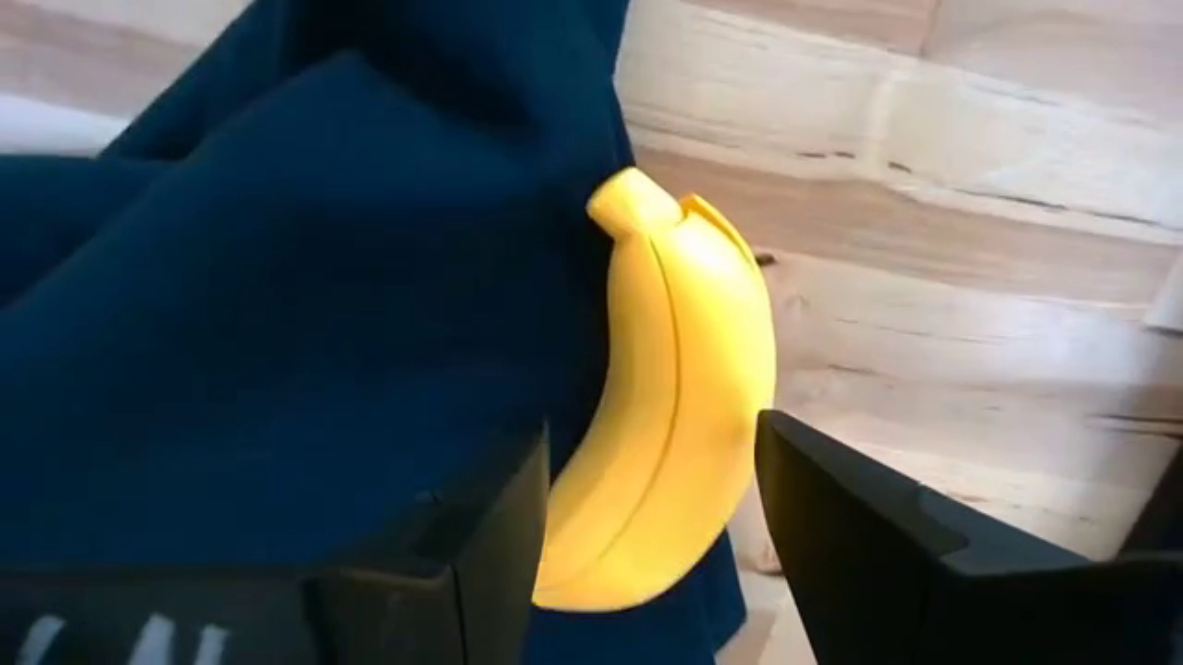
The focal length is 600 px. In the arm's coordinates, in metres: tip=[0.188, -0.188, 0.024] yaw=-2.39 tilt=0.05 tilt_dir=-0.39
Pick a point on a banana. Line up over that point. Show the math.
Banana: pixel (655, 479)
Where the gripper would land: (658, 420)
Gap right in the picture ≈ -0.001 m
Gap up in the picture ≈ -0.013 m
Picture right, in the arm's axes = (cos(yaw), sin(yaw)) = (cos(-2.39), sin(-2.39)) = (-0.731, -0.683)
Picture up, in the arm's axes = (-sin(yaw), cos(yaw)) = (0.683, -0.731)
Move = gap right · picture right + gap up · picture up = -0.001 · (-0.731, -0.683) + (-0.013) · (0.683, -0.731) = (-0.008, 0.010) m
Goal = tip + move = (0.188, -0.188) + (-0.008, 0.010) = (0.180, -0.178) m
Distance to move = √((-0.008)² + 0.010²) = 0.013 m
Lined up before moving (within 0.02 m)? 0.013 < 0.02, so yes
